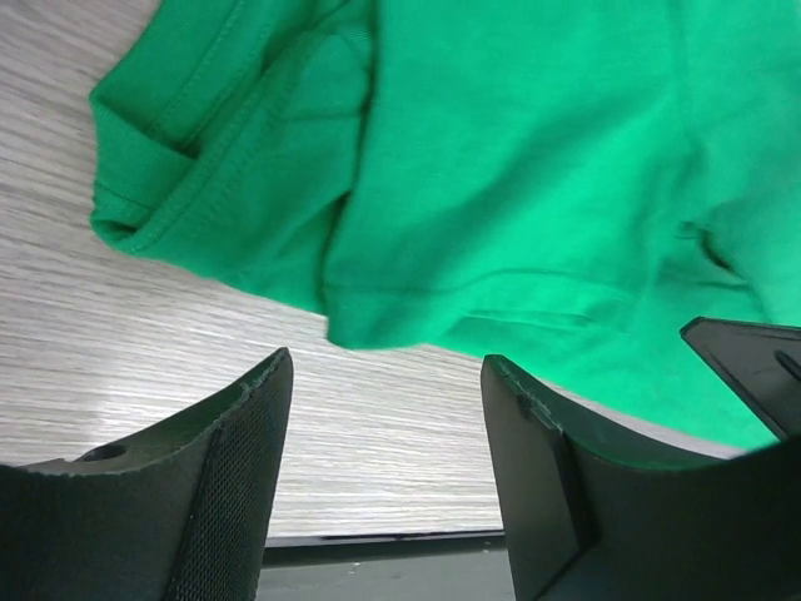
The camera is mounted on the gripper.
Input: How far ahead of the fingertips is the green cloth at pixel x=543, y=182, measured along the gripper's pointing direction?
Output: The along-axis distance from the fingertips to the green cloth at pixel x=543, y=182 works out to 3.5 in.
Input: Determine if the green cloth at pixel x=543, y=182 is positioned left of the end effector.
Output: No
